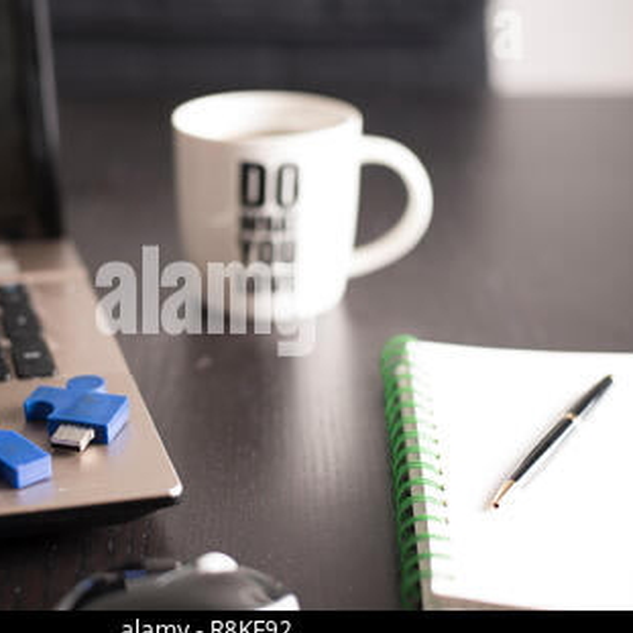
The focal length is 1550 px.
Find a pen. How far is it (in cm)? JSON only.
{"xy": [554, 436], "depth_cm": 62.0}
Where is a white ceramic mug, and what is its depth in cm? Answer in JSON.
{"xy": [285, 198], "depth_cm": 73.1}
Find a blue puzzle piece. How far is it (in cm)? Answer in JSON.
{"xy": [80, 408], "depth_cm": 62.0}
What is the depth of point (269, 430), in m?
0.674
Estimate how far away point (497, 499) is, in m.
0.586
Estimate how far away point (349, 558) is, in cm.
58.8
